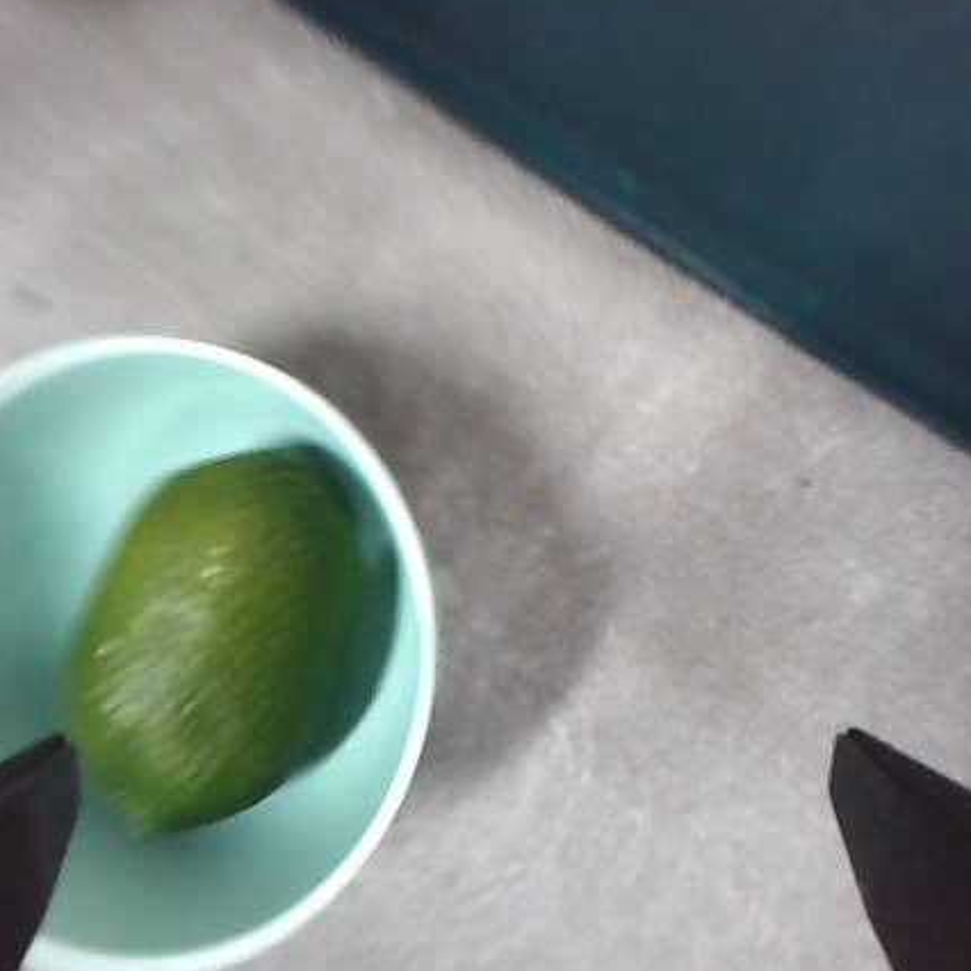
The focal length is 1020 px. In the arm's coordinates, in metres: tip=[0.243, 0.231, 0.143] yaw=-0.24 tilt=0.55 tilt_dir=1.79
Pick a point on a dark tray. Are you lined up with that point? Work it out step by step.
Dark tray: pixel (908, 167)
Going straight down, the gripper lands at: (581, 707)
Offset right in the picture ≈ 0.070 m
Offset up in the picture ≈ 0.118 m
Picture right, in the arm's axes = (cos(yaw), sin(yaw)) = (cos(-0.24), sin(-0.24)) = (0.971, -0.238)
Picture up, in the arm's axes = (-sin(yaw), cos(yaw)) = (0.238, 0.971)
Move = offset right × picture right + offset up × picture up = 0.070 × (0.971, -0.238) + 0.118 × (0.238, 0.971) = (0.096, 0.098) m
New position = tip + move = (0.243, 0.231) + (0.096, 0.098) = (0.339, 0.329) m
Length of the move = √(0.096² + 0.098²) = 0.137 m
Lined up (within 0.02 m)? 0.137 ≥ 0.02, so no
